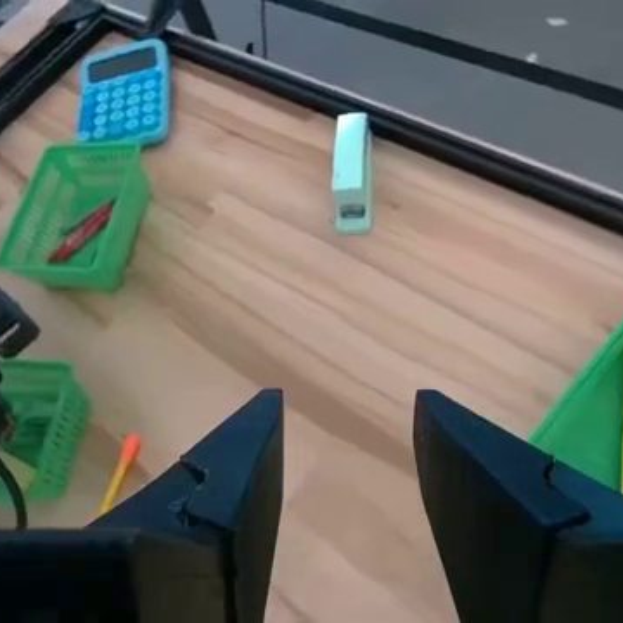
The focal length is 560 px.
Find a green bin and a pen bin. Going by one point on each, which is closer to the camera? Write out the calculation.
Green bin: pixel (38, 388), depth ~ 48.7 cm
Pen bin: pixel (89, 173), depth ~ 60.4 cm
Depths: 48.7 < 60.4
Closer to the camera: green bin
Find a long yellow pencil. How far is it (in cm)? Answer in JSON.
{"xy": [130, 447], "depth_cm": 46.7}
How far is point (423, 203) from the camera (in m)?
0.523
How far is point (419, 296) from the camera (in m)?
0.481
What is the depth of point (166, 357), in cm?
50.6
